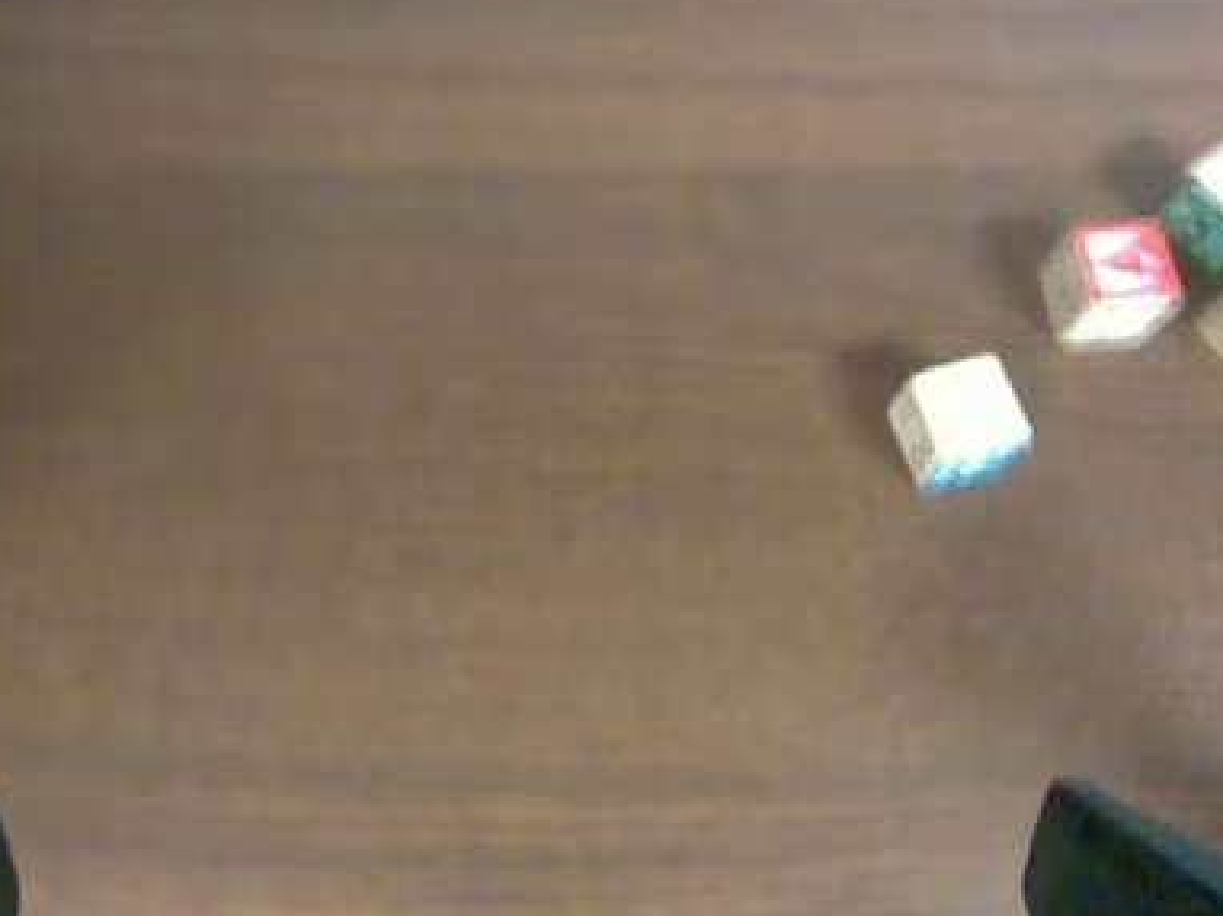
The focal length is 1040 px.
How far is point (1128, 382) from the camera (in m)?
0.368
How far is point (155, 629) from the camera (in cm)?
36.1
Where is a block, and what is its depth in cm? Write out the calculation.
Position in the image: (955, 411)
Edge pixels: (903, 447), (1014, 396)
Size in pixels = √((1014 − 903)² + (447 − 396)²) = 122 px
True size ≈ 3.8 cm
Distance from the camera = focal length × true size ÷ size in pixels = 1040 × 3.8 ÷ 122 = 32.4 cm
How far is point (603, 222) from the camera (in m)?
0.404
